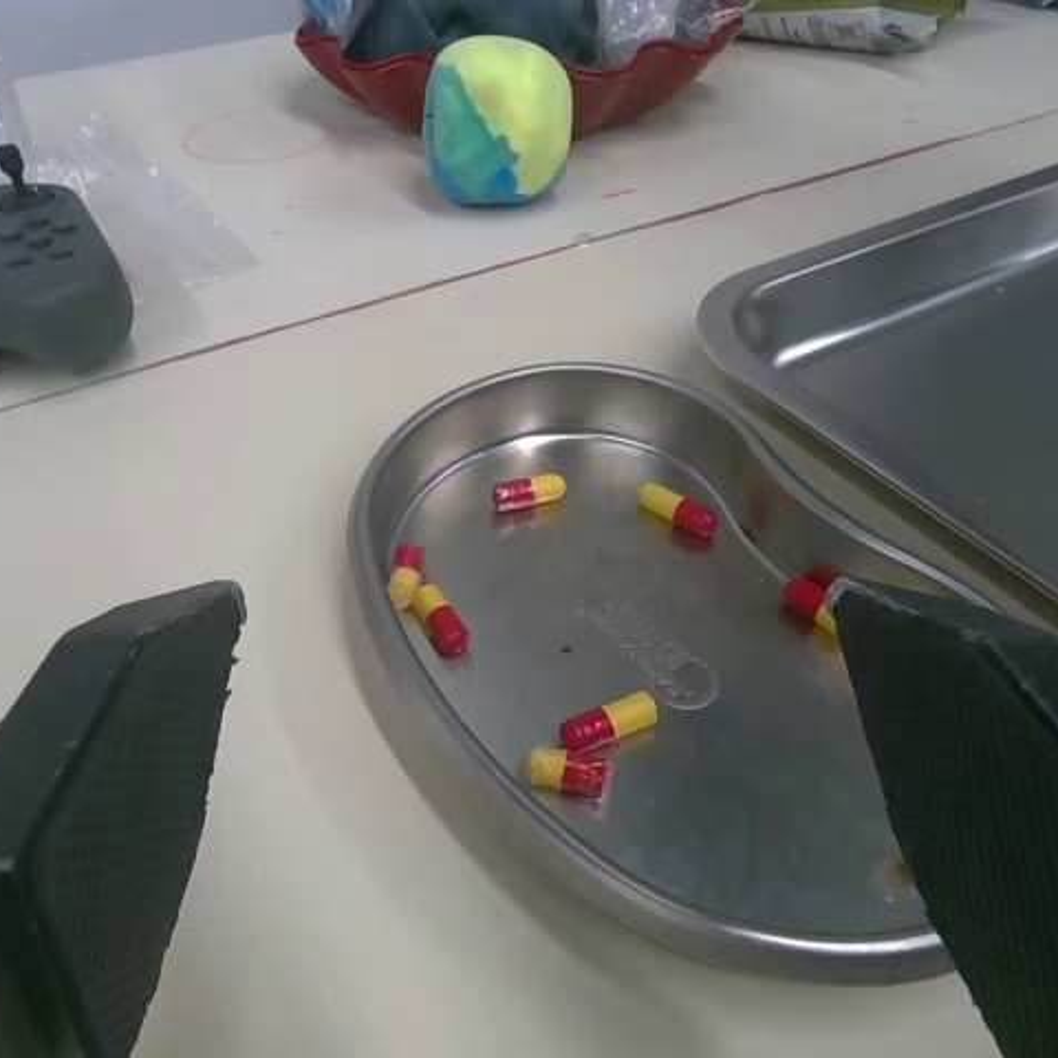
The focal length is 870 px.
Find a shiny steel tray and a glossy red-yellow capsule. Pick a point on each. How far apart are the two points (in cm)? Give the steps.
Shiny steel tray: pixel (737, 838), depth ≈ 16.6 cm
Glossy red-yellow capsule: pixel (629, 715), depth ≈ 18.4 cm
Offset across the image ≈ 2.7 cm
Depth offset = 18.4 - 16.6 = 1.8 cm
Straight-line distance = √(offset across the image² + depth offset²) = √(2.7² + 1.8²) = 3.2 cm
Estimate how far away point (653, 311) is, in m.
0.314
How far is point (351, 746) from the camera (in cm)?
18.2
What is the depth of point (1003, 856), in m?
0.070
